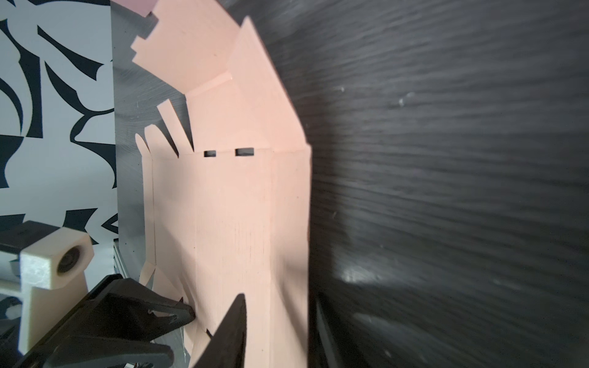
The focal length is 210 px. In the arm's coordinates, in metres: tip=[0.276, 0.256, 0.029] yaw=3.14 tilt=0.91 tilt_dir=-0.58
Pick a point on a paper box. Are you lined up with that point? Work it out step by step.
Paper box: at (229, 207)
Where the gripper would land, going straight down: (296, 293)
Error right in the image ≈ -0.053 m
Error up in the image ≈ 0.036 m
Image right, in the arm's axes = (cos(yaw), sin(yaw)) = (cos(3.14), sin(3.14)) = (-1.000, 0.002)
Image up, in the arm's axes = (-sin(yaw), cos(yaw)) = (-0.002, -1.000)
Move = error right × image right + error up × image up = -0.053 × (-1.000, 0.002) + 0.036 × (-0.002, -1.000) = (0.053, -0.036) m
Target = tip + move = (0.276, 0.256) + (0.053, -0.036) = (0.329, 0.220) m
Length of the move = √(0.053² + (-0.036)²) = 0.064 m
Lined up (within 0.02 m)? 0.064 ≥ 0.02, so no
